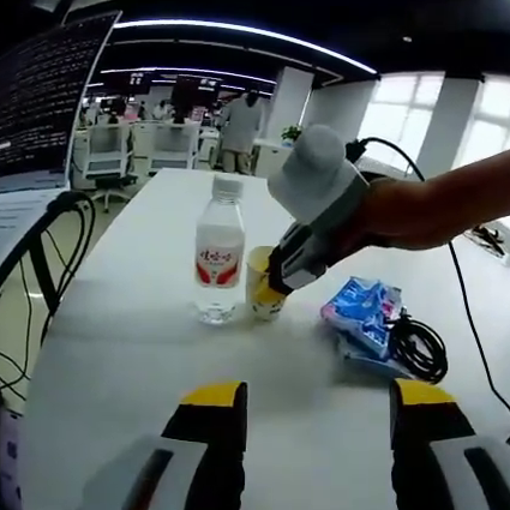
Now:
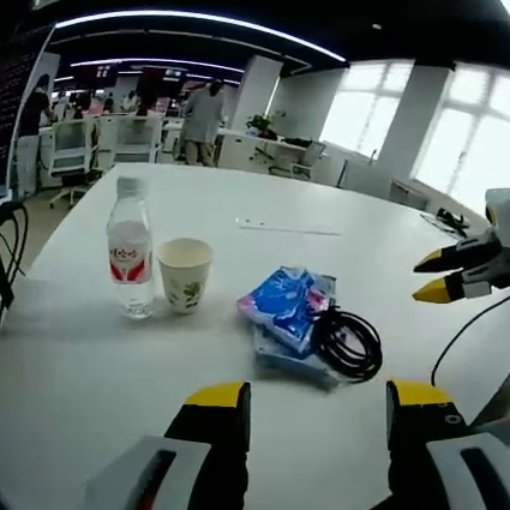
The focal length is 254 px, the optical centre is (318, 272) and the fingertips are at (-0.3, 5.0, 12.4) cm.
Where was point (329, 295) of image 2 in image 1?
[399, 305]
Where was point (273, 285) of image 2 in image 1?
[348, 294]
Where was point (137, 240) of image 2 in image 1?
[230, 244]
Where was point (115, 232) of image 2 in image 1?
[208, 234]
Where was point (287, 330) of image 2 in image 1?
[371, 336]
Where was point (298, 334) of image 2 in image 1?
[379, 340]
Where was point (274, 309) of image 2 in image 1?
[358, 316]
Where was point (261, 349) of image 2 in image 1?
[348, 354]
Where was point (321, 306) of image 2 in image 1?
[391, 315]
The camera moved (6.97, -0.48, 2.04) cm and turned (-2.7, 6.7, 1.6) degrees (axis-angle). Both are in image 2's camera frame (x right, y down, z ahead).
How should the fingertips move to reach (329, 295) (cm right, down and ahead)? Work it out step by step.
Match in image 1: (399, 305)
Lens distortion: too large to triangulate
Depth ≈ 39.1 cm
Right of the camera = (x − centre x) × depth / focal length = (329 − 318) × 39.1 / 254 = 1.7 cm
Down from the camera = (y − centre y) × depth / focal length = (295 − 272) × 39.1 / 254 = 3.5 cm
From the fingertips = (right, down, depth) − fingertips = (1.7, 3.5, 39.1) − (-0.3, 5.0, 12.4) = (2.0, -1.5, 26.7) cm
Between the fingers? no
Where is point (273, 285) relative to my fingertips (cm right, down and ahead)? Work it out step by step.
Match in image 1: (348, 294)
Lens distortion: small
With the camera's turn undone = (348, 294) rotated by (2.7, -6.7, -1.6) degrees = (319, 281)
Shift in x = 319 − 273 = 46 px
Pixels from centre = 319 − 318 = 1 px
Depth = (focal length × move right − pixels from centre × move ahead) / shift = (254 × 6.97 − 1 × 2.04) / 46 = (1770.38 − 2.04) / 46 = 1768.34 / 46 = 38.4 cm
Right of the camera ≈ -7.0 cm
Down from the camera ≈ 1.9 cm
From the fingertips = (right, down, depth) − fingertips = (-7.0, 1.9, 38.4) − (-0.3, 5.0, 12.4) = (-6.7, -3.1, 26.0) cm
Between the fingers? no
